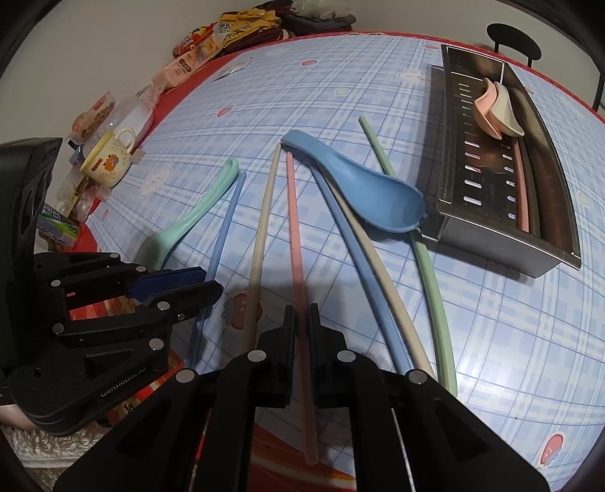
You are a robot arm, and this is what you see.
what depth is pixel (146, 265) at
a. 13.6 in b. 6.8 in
b. 6.8 in
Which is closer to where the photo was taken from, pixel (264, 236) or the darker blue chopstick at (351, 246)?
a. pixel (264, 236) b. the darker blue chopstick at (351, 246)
b. the darker blue chopstick at (351, 246)
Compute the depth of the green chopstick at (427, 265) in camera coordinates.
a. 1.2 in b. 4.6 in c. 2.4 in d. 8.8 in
b. 4.6 in
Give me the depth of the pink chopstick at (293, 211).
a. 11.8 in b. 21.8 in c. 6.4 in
c. 6.4 in
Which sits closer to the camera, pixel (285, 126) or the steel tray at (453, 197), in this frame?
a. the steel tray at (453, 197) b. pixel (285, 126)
a. the steel tray at (453, 197)
